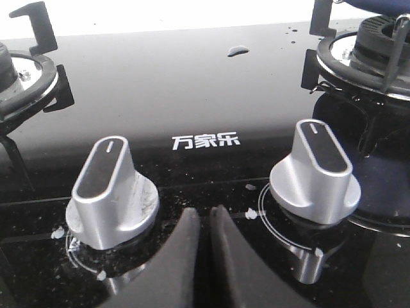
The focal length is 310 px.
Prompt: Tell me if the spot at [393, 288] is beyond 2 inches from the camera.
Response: Yes

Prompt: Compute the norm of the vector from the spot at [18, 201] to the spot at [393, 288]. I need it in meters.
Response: 0.193 meters

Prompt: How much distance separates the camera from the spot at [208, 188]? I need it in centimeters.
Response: 18.5 centimeters

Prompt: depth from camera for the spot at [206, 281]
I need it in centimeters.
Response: 8.5 centimeters

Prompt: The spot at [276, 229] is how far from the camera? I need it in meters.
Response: 0.159 meters

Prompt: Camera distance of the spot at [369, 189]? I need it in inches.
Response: 7.1 inches

